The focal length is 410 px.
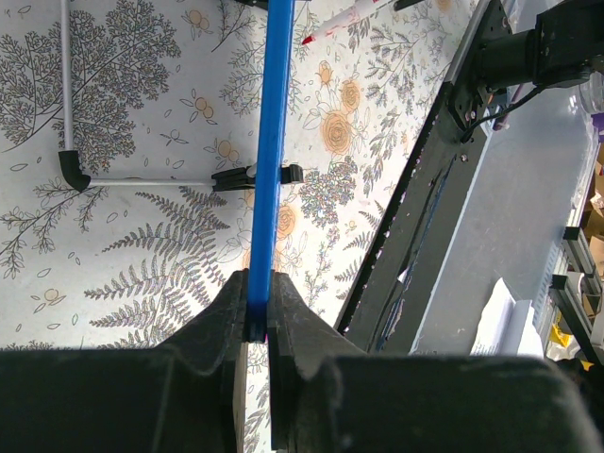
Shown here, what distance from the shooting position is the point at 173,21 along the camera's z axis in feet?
0.899

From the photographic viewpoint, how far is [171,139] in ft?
0.912

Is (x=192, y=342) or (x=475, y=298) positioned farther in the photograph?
(x=475, y=298)

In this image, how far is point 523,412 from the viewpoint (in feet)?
0.105

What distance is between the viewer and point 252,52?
0.320 metres

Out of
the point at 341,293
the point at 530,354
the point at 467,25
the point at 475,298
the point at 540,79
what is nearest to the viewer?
the point at 341,293

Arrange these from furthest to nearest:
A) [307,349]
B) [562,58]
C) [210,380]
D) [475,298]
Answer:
1. [475,298]
2. [562,58]
3. [307,349]
4. [210,380]

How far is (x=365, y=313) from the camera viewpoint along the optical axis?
43.8 cm

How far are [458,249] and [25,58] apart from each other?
52.2 cm

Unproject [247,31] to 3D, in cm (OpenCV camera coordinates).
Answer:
(-4.3, -15.2, 31.5)

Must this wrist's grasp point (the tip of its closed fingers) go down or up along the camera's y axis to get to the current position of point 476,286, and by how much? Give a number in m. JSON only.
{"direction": "down", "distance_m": 0.067}

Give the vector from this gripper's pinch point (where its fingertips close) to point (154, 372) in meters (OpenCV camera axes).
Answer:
(0.003, -0.009, -0.116)

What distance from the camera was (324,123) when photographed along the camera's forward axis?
1.253ft

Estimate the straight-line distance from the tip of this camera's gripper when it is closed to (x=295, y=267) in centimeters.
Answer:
21.9

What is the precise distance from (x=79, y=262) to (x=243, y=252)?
12.5 centimetres

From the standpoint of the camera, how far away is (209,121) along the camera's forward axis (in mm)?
298

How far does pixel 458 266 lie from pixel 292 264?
30.2cm

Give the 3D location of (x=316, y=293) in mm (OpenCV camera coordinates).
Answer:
(13, 63, 386)

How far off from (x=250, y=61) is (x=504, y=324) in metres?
0.594

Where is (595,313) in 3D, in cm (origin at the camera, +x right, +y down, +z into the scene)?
(68.9, 20.7, 100.6)

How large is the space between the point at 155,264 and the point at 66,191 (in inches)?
2.95

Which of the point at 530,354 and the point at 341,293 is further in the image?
the point at 530,354

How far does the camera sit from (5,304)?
215mm

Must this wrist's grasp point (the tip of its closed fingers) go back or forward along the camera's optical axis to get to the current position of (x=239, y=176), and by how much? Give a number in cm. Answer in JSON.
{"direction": "forward", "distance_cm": 15.1}

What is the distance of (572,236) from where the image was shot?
862mm

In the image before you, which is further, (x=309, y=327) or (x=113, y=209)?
(x=113, y=209)

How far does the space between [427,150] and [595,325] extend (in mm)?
784
